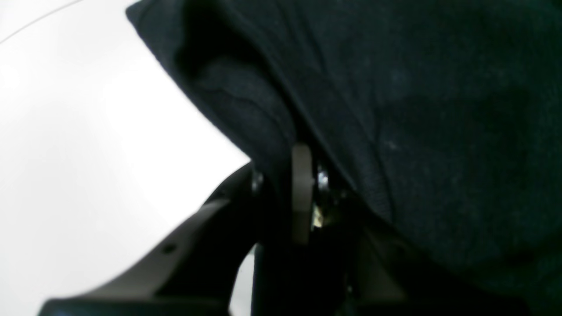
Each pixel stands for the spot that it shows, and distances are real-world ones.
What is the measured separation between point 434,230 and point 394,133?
5.3 centimetres

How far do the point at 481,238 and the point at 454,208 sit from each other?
21mm

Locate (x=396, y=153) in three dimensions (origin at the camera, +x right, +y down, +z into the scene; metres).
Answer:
(0.054, -0.004, 0.117)

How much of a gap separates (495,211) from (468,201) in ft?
0.050

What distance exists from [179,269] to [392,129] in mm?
108

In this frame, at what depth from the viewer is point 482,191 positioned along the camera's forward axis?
12.0cm

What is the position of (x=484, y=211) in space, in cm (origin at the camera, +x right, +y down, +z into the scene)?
(10.1, 2.6, 12.0)

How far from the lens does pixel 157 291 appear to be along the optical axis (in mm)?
48

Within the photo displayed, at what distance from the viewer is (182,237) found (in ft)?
0.207

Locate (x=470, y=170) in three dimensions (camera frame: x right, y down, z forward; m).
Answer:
(0.093, 0.005, 0.120)

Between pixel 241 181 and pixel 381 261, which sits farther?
pixel 241 181

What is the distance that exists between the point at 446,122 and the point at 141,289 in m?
0.139

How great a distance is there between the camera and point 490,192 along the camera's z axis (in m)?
0.120

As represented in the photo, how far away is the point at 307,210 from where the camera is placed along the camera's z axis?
3.46 inches

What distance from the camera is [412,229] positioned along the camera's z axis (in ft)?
0.389

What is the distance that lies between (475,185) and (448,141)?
0.086 feet

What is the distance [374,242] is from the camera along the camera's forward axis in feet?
0.206

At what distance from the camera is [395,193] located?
0.117 meters

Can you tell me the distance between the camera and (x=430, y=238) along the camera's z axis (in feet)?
0.391
